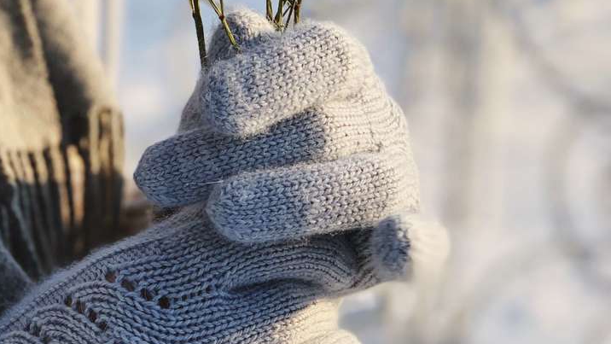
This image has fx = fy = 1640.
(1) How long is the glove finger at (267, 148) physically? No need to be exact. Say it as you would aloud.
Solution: Eight centimetres.
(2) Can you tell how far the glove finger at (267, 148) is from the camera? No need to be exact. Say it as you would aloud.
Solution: Forty-nine centimetres.
